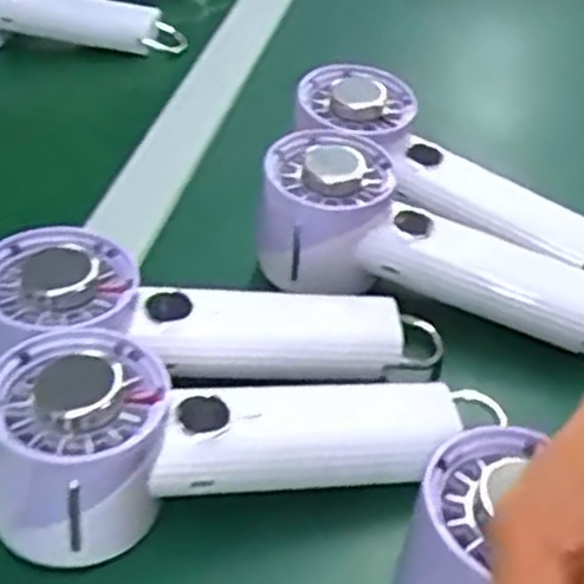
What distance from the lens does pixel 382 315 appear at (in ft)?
1.38

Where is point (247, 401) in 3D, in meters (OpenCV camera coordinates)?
(-0.017, 0.043, 0.368)

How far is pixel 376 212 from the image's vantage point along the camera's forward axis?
0.43 metres

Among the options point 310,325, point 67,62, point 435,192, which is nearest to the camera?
point 310,325

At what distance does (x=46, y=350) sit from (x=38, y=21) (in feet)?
1.30

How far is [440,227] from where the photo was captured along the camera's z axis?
44.1 centimetres

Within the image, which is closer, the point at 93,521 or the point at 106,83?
the point at 93,521

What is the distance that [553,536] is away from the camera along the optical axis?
0.21 meters

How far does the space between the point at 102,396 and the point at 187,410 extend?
0.03 m

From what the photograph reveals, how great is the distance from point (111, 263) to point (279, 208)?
0.285ft

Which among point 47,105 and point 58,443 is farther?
point 47,105

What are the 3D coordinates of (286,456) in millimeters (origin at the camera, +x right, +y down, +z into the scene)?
(-2, 62, 357)

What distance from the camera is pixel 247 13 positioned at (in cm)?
74.0

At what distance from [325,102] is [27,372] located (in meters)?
0.23

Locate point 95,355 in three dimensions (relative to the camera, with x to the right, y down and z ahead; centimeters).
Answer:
(-7.4, 2.4, 35.8)

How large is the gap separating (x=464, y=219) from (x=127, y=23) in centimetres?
34.2

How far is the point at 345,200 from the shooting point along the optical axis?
0.43 meters

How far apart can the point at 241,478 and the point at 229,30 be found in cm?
43.5

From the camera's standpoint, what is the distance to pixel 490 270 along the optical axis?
1.441 ft

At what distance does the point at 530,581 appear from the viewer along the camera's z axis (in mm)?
213

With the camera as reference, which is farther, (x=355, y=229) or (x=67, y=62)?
(x=67, y=62)

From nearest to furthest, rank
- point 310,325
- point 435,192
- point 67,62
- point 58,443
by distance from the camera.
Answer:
point 58,443 → point 310,325 → point 435,192 → point 67,62

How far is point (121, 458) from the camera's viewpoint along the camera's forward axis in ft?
1.06
